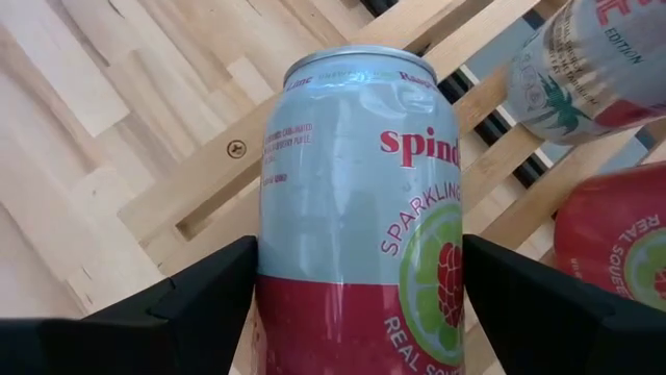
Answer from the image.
Find: distance between gripper tips and the tilted can @ [364, 209]. In cm, please.
Answer:
2.9 centimetres
